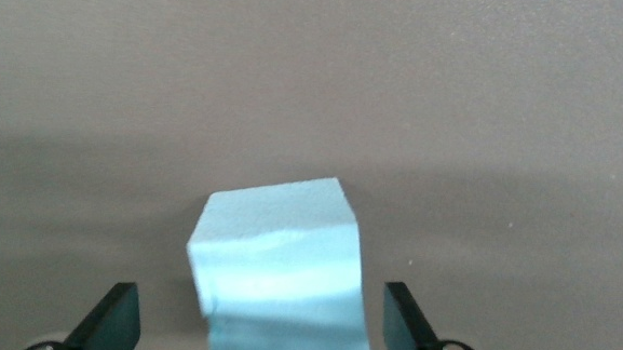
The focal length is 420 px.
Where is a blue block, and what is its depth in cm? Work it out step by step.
Pixel: (273, 250)
Edges: (199, 299), (361, 278)
Apparent size = sqrt((361 - 199)**2 + (299 - 278)**2) = 163 px
Physical size ~ 5.4 cm
Depth = focal length * physical size / apparent size = 420 * 5.4 / 163 = 13.9 cm
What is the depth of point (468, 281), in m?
0.210
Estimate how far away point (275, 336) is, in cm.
14.0
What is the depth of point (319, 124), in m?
0.191
